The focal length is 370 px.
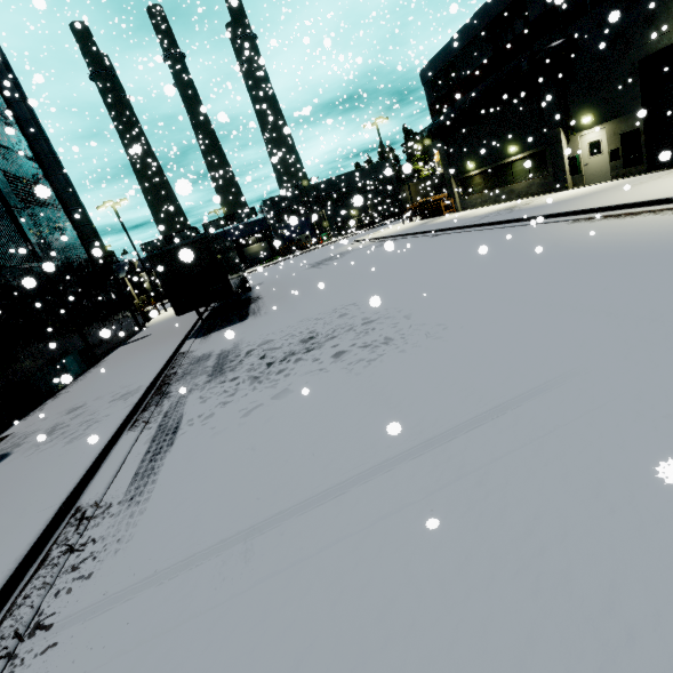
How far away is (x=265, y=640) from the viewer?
2.72 m

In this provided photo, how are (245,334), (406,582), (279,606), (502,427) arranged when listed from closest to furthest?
1. (406,582)
2. (279,606)
3. (502,427)
4. (245,334)

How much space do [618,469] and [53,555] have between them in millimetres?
6200

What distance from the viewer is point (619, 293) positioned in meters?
6.12

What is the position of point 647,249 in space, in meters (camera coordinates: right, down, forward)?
(6.64, -1.86, 7.63)

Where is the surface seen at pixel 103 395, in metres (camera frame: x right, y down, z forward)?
(-6.77, 1.73, 10.83)

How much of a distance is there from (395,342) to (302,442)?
3285 mm

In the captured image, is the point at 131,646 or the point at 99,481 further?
the point at 99,481

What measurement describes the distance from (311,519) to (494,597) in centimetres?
182

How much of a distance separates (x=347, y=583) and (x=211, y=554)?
1.60m

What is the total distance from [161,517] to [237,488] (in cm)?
99

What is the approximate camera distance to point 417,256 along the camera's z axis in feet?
55.8

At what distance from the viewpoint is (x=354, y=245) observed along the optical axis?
3716 cm

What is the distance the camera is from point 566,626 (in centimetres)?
215

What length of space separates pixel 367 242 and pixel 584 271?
27989 millimetres

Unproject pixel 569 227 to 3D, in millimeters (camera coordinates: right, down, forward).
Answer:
(7779, -3619, 11971)

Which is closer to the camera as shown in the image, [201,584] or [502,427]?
[201,584]

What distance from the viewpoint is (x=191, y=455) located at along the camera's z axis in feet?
19.6

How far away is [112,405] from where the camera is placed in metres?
9.52

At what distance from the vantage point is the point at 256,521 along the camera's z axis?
13.0ft

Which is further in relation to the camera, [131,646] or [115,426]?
[115,426]

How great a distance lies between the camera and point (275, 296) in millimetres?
20582

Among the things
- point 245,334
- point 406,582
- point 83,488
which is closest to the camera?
point 406,582
